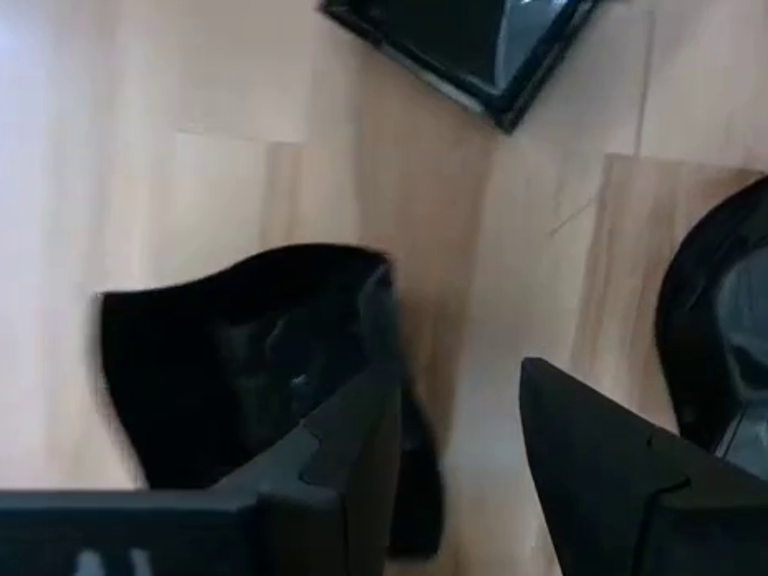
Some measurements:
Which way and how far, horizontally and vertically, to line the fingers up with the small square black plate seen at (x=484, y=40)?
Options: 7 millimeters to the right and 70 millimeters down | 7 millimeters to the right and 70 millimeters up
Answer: 7 millimeters to the right and 70 millimeters up
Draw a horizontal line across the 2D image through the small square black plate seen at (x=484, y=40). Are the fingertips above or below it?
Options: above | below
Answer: below
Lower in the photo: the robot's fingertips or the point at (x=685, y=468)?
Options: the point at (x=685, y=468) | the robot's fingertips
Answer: the point at (x=685, y=468)
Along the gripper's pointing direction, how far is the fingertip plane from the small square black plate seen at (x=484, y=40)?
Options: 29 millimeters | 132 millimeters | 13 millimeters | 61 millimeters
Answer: 61 millimeters
